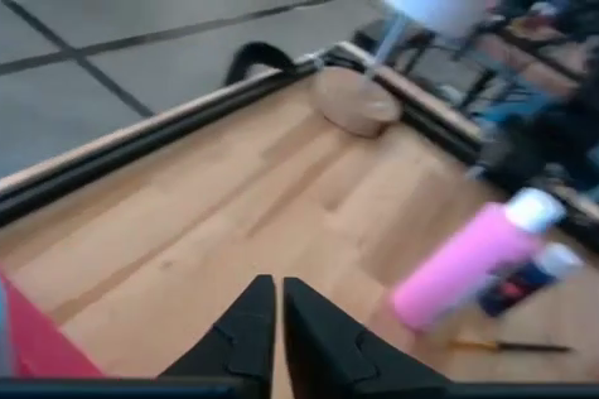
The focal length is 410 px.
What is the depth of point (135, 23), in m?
2.41
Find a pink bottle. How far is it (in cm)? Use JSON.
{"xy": [497, 241], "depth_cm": 31.2}
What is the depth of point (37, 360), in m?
0.21
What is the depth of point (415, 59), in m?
2.60
